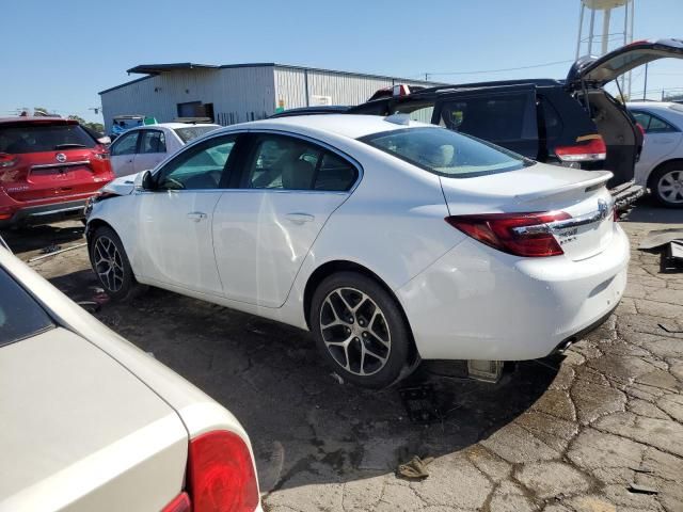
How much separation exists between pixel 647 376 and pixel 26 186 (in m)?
7.19

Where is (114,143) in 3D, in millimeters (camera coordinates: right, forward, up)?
(-4551, 10320, 2259)

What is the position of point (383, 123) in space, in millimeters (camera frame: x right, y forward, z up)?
(289, 3527, 911)

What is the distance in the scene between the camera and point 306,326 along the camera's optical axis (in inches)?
130

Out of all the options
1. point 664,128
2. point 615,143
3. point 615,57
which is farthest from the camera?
point 664,128

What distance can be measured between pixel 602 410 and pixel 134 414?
2.57 metres

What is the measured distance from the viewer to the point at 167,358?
143 inches

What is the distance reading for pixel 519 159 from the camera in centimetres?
347

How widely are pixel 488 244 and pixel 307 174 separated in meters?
1.28

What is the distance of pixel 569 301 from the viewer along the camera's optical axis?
8.13 feet

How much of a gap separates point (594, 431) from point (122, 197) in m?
4.01

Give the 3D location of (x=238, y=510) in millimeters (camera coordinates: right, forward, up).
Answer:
(-245, 1226, -607)

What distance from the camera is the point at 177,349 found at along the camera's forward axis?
3.80 m

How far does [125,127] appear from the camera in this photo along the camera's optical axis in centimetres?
2336

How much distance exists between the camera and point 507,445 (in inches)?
101

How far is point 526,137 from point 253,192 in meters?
3.49

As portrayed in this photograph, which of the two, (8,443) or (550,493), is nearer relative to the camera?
(8,443)

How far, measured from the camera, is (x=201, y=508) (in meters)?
1.13

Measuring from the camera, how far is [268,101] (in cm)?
2573

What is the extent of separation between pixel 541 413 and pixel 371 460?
1.00 meters

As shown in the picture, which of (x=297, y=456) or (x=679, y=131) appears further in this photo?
(x=679, y=131)

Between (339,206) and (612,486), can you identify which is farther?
(339,206)

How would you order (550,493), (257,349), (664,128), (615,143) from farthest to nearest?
(664,128) > (615,143) > (257,349) > (550,493)
